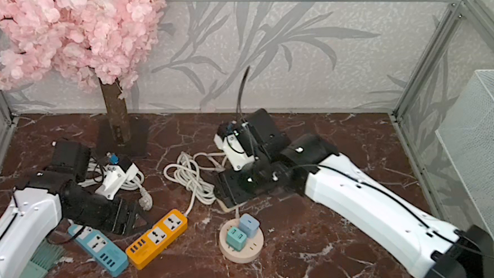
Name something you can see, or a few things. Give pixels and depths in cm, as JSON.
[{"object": "blue charger plug", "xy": [248, 226], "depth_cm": 92.2}, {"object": "teal charger plug", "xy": [234, 239], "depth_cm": 89.4}, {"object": "round pink power socket", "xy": [253, 247], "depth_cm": 92.8}]
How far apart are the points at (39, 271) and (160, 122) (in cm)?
52.3
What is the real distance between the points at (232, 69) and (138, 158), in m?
0.364
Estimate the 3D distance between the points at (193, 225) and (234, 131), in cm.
39.0
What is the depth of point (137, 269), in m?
0.921
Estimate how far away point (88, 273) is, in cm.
91.9
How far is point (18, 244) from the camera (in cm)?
50.8
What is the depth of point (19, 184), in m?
0.603
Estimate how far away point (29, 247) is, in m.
0.533
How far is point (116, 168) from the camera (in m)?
0.775
